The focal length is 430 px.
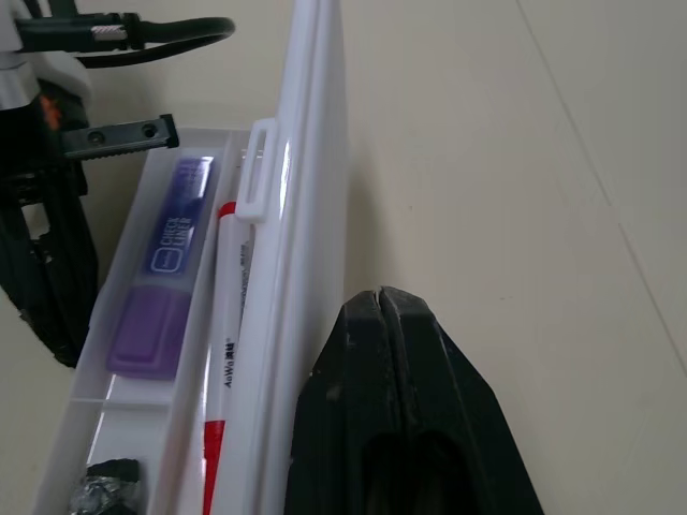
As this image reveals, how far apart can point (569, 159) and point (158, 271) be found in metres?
0.237

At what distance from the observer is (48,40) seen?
0.124m

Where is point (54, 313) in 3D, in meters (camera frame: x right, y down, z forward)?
(-0.108, 0.021, 0.161)

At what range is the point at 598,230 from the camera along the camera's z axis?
229 millimetres

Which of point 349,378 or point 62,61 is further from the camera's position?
point 62,61

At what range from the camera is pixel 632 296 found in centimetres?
21.1

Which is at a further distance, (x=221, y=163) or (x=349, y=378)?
(x=221, y=163)

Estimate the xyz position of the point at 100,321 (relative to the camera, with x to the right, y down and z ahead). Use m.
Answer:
(-0.097, 0.026, 0.173)

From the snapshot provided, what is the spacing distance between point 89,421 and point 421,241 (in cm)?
16.3

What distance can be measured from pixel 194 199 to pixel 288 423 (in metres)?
0.154

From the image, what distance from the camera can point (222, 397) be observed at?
0.162 meters

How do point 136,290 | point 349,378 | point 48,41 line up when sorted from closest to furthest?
point 349,378, point 48,41, point 136,290

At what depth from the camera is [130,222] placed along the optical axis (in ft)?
0.647

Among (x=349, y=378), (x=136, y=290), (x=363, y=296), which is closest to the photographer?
(x=349, y=378)

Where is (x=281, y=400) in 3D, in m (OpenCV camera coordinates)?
(-0.009, 0.024, 0.070)

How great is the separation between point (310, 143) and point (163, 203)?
12.4cm

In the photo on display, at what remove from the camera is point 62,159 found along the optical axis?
0.499 ft

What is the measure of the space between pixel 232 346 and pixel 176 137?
0.086 meters

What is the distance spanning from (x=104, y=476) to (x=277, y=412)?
11.8 centimetres

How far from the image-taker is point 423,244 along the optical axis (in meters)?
0.210

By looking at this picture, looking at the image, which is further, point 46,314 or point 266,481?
point 46,314

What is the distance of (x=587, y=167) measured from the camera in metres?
0.250

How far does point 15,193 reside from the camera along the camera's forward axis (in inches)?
5.99
